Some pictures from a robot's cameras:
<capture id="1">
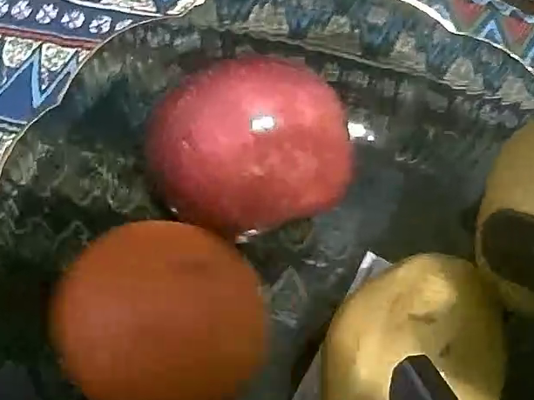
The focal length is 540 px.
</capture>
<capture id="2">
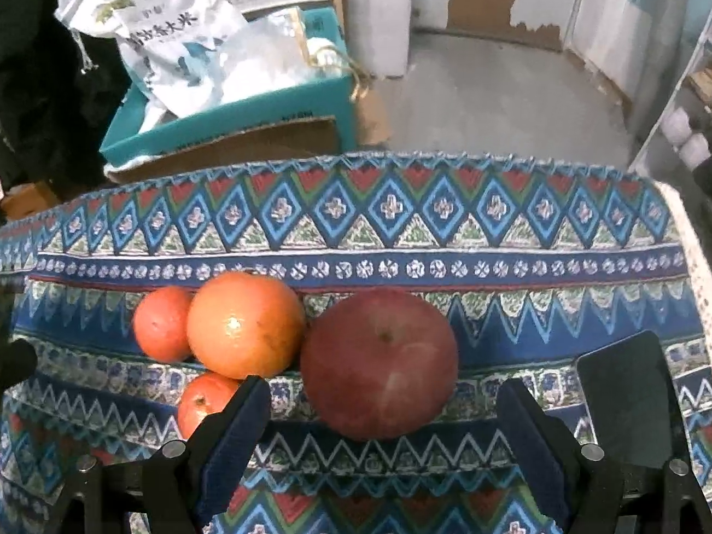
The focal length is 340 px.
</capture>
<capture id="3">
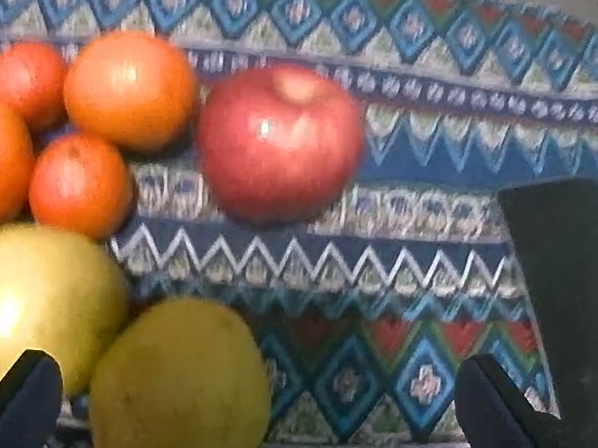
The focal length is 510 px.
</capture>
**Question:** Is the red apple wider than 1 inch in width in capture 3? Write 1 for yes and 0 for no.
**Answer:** 1

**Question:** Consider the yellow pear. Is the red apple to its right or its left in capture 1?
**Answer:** left

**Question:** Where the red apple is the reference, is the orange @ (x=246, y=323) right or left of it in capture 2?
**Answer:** left

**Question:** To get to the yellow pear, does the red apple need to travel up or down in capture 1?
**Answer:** down

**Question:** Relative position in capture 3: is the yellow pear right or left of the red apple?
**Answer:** left

